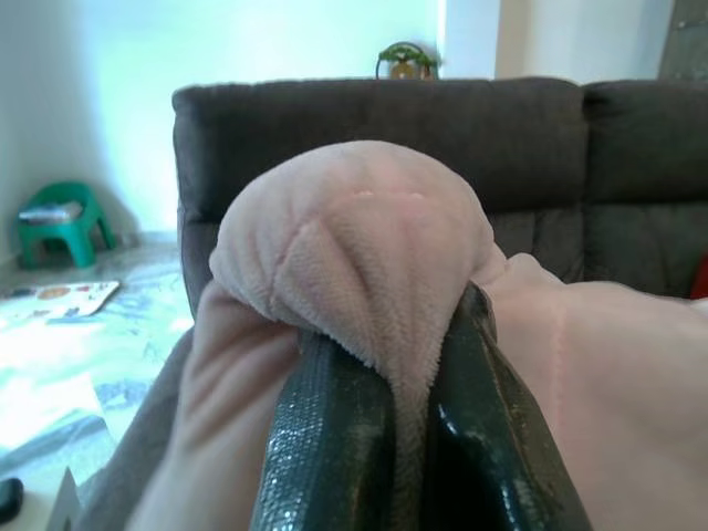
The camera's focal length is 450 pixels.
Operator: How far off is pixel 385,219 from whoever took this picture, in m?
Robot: 0.068 m
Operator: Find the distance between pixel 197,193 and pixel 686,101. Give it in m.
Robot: 0.825 m
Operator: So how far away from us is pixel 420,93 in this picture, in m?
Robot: 0.701 m
